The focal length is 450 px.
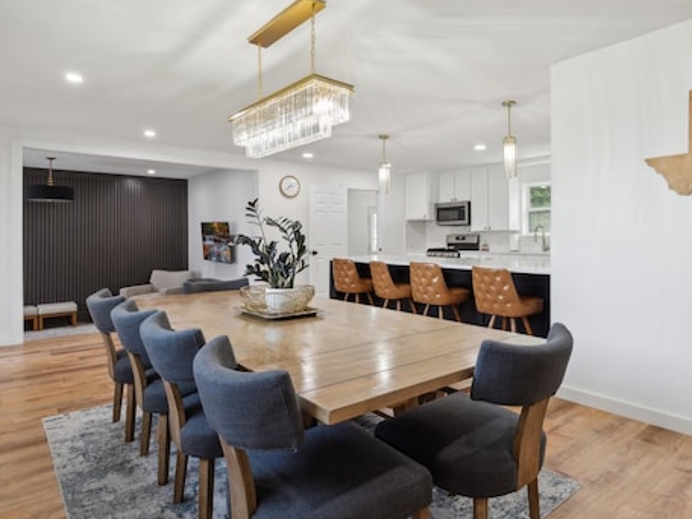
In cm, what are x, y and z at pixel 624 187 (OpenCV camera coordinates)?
(180, -46, 268)

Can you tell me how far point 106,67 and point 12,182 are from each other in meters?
2.73

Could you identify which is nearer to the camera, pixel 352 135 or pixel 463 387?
pixel 463 387

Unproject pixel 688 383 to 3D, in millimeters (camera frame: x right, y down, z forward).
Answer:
(2010, 727, 2459)

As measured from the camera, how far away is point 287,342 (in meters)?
1.97

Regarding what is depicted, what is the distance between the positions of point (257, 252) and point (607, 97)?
2.44 m

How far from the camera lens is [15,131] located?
532 centimetres

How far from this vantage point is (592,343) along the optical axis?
292 cm

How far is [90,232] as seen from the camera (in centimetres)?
785

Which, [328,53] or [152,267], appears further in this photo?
[152,267]

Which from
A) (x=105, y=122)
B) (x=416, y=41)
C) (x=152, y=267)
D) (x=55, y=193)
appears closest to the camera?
(x=416, y=41)

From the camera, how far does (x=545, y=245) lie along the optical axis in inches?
254

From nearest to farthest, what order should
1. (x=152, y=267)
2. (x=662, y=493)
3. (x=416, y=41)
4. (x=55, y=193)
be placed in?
(x=662, y=493)
(x=416, y=41)
(x=55, y=193)
(x=152, y=267)

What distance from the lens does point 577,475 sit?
2135 millimetres

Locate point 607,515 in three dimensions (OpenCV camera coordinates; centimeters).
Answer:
(110, 107, 183)

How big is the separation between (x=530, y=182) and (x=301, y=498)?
6.36 m

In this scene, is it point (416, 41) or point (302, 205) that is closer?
point (416, 41)

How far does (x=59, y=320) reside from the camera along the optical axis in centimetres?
722

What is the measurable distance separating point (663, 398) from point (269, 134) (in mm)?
2997

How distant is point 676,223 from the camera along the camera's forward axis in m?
2.45

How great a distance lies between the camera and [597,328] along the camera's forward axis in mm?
2890

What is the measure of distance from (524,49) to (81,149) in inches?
201

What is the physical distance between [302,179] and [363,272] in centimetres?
257
